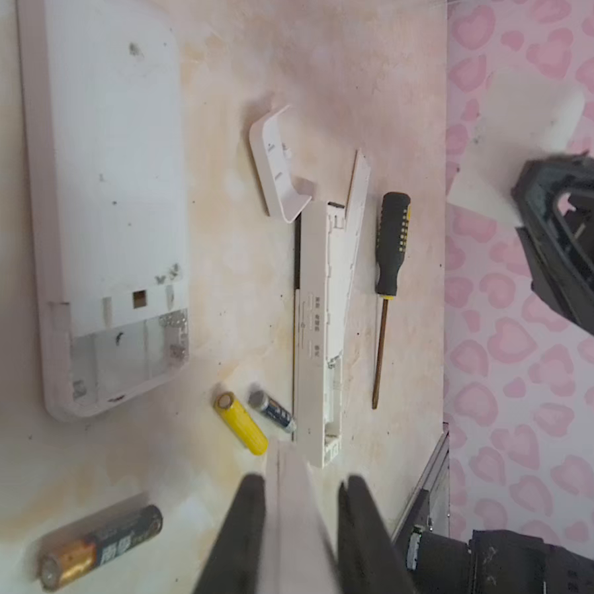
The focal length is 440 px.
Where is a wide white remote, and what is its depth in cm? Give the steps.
Pixel: (100, 180)
Opposite edges: (29, 185), (183, 175)
Apparent span = √((183 - 29)² + (185 - 175)²) = 154 px
True span ≈ 4.9 cm
Distance from the camera = focal length · true span / apparent span = 440 · 4.9 / 154 = 14.0 cm
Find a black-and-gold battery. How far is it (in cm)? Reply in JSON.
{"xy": [100, 547], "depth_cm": 14.4}
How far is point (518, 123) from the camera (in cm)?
16.8
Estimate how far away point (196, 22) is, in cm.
19.6
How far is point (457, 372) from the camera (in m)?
0.80
